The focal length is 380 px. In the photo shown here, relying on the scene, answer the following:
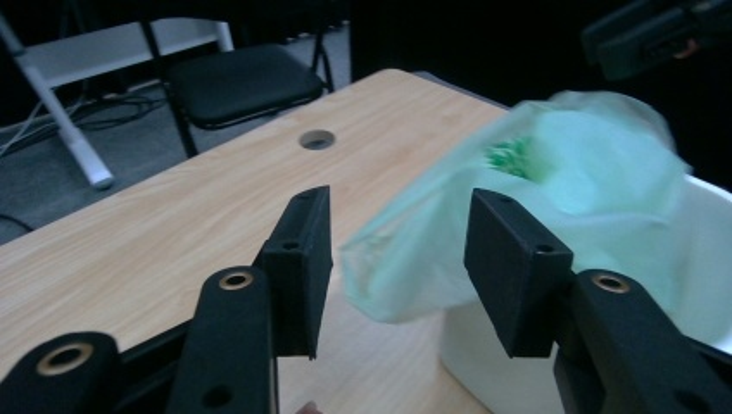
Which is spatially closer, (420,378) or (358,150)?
(420,378)

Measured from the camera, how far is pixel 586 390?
66mm

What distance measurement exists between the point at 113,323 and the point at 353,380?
20.8 centimetres

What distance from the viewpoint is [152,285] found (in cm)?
34.0

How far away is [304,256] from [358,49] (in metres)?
1.568

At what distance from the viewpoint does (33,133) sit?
161.1cm

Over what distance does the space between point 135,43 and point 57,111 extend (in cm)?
41.3

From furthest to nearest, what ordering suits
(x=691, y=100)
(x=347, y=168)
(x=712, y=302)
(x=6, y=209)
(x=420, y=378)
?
(x=6, y=209) > (x=691, y=100) > (x=347, y=168) > (x=420, y=378) > (x=712, y=302)

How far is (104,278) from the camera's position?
1.134 ft

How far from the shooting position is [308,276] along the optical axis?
0.254 ft

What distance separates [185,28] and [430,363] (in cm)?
191.7

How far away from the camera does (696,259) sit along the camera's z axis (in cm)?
20.5

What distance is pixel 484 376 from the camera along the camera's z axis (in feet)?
0.816

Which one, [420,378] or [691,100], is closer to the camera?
[420,378]

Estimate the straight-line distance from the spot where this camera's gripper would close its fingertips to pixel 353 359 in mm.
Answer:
208

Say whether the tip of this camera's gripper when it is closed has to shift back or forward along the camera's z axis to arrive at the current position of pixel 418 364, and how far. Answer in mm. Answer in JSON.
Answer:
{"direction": "forward", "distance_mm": 173}

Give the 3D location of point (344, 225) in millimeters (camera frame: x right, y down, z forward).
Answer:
(-23, 18, 393)

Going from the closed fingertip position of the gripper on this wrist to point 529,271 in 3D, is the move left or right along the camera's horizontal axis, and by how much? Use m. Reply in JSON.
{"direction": "right", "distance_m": 0.023}

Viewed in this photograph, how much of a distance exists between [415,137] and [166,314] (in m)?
0.360

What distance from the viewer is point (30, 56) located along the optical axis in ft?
4.435

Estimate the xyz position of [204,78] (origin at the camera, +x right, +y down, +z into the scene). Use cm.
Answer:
(-44.9, -35.9, 103.8)

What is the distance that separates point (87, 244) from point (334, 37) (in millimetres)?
2325

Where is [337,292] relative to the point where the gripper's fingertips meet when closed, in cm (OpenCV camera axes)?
(-3.5, 6.8, 22.0)

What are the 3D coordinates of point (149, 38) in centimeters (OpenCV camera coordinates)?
(-45.1, -35.2, 77.4)

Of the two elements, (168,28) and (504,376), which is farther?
(168,28)

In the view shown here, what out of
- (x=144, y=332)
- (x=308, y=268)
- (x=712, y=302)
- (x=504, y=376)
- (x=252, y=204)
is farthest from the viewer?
(x=252, y=204)

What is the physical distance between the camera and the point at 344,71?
199.9cm
